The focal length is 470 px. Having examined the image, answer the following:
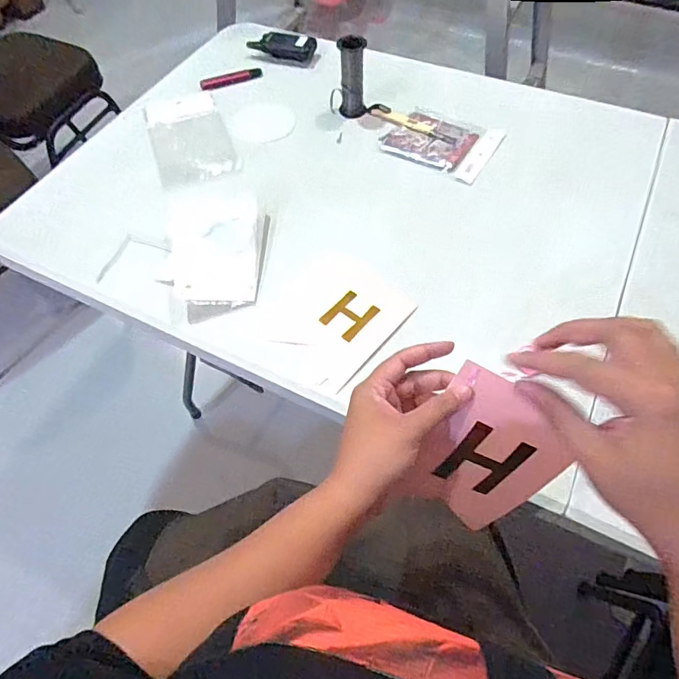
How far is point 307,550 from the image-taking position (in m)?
0.311

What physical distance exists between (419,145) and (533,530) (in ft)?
2.019

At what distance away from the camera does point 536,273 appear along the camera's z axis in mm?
654

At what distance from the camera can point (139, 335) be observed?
1464 millimetres

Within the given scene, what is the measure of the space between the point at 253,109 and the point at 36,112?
1034mm

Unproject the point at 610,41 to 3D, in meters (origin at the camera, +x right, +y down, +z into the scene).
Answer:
(1.199, -1.321, 2.105)

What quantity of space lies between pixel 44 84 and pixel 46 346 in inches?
32.07

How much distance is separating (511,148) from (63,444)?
54.62 inches

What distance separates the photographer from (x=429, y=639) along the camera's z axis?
24.3cm

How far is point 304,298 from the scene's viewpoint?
65.1 centimetres

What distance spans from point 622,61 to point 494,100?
5.821ft

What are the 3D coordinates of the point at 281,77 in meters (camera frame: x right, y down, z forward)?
(-0.114, -0.513, 0.929)

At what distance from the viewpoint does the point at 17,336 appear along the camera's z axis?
145.7 centimetres

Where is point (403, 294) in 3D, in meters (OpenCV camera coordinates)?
(0.087, -0.062, 0.648)

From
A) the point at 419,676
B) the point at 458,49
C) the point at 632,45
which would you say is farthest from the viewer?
the point at 458,49

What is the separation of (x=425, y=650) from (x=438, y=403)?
151 mm

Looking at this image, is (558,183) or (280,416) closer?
(558,183)

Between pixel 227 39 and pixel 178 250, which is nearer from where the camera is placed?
pixel 178 250

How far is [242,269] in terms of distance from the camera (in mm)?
658

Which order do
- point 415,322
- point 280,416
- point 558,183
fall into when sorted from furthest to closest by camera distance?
point 280,416 → point 558,183 → point 415,322

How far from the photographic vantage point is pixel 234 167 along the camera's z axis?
0.789 m

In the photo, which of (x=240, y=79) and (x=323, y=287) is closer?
(x=323, y=287)

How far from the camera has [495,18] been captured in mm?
982
